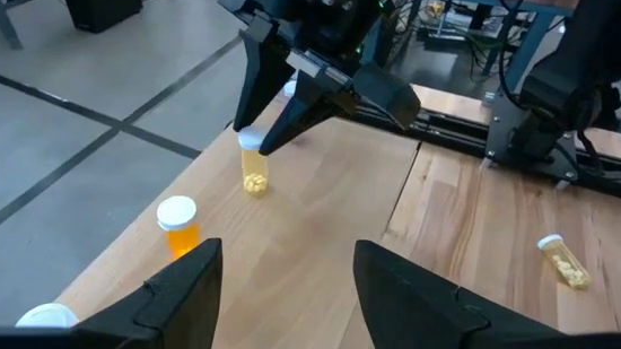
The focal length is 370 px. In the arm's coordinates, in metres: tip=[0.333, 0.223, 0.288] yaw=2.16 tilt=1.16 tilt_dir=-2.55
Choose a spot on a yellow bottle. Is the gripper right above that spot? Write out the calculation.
Yellow bottle: at (255, 167)
Going straight down, the gripper lands: below the picture
Gap right in the picture: about -0.019 m
Gap up in the picture: about 0.184 m
Picture right, in the arm's axes = (cos(yaw), sin(yaw)) = (cos(2.16), sin(2.16)) = (-0.556, 0.831)
Picture up, in the arm's axes = (-sin(yaw), cos(yaw)) = (-0.831, -0.556)
Move = gap right * picture right + gap up * picture up = -0.019 * (-0.556, 0.831) + 0.184 * (-0.831, -0.556) = (-0.142, -0.118) m
Goal = tip + move = (0.333, 0.223) + (-0.142, -0.118) = (0.191, 0.105) m
Length of the move = sqrt((-0.142)^2 + (-0.118)^2) = 0.185 m
Lined up (within 0.02 m)? 0.185 >= 0.02, so no
